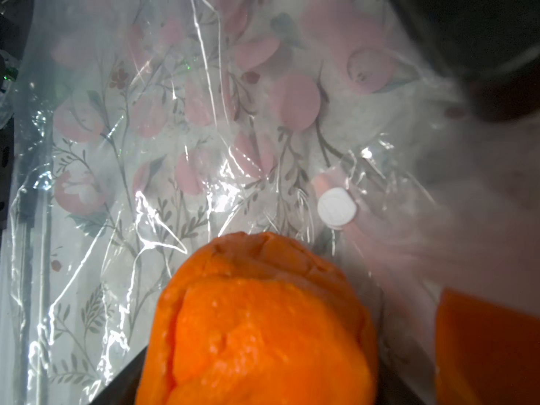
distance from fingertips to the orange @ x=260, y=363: 45 millimetres
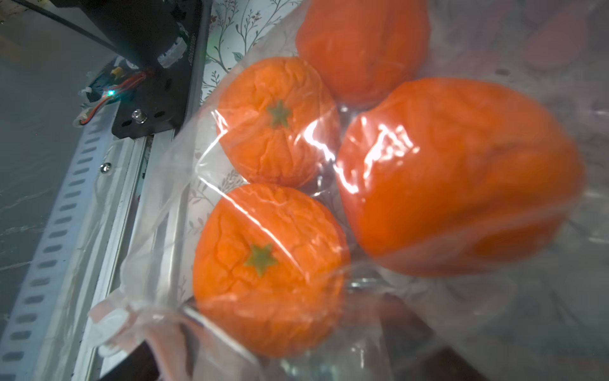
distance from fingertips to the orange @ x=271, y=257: 26 millimetres
